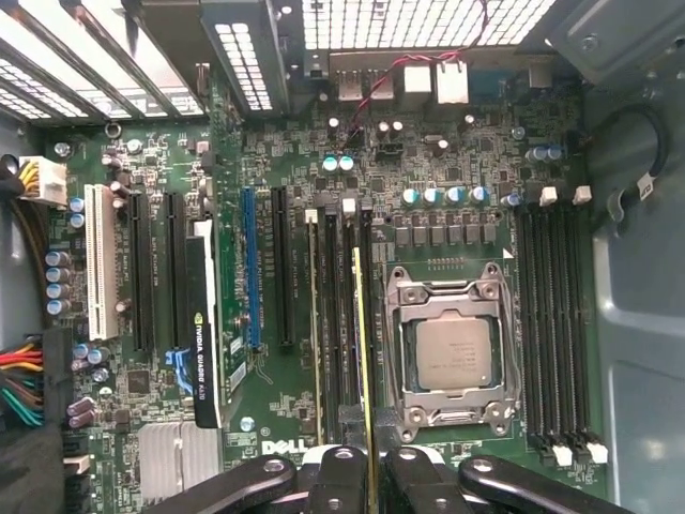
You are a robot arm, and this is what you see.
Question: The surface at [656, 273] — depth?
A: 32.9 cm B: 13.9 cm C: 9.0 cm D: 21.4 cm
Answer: D

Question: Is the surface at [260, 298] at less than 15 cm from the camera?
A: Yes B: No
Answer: B

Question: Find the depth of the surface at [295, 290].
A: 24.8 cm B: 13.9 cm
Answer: A

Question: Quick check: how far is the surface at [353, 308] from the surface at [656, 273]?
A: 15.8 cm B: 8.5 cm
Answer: A

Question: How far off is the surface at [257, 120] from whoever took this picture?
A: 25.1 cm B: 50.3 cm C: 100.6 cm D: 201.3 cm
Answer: A

